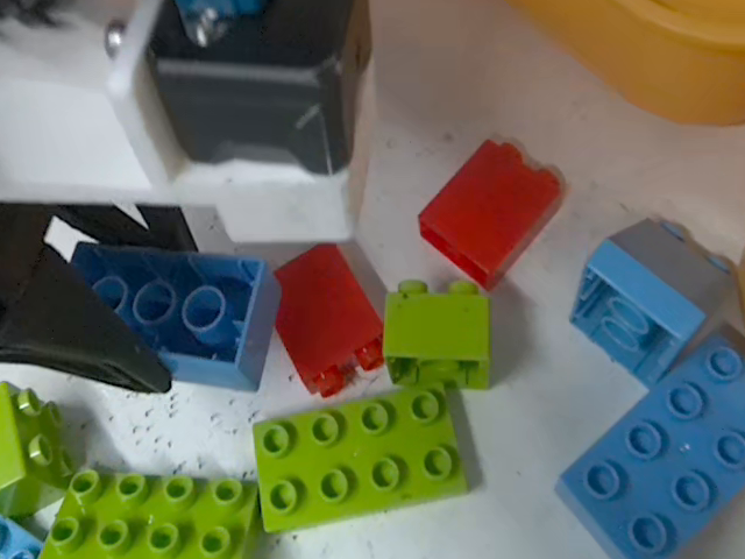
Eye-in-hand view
> what length is the small green brick at (359, 459)
Roughly is fine.
62 mm
> In this image, is the small red lego at (498, 197) narrower than 110 mm? Yes or no?
yes
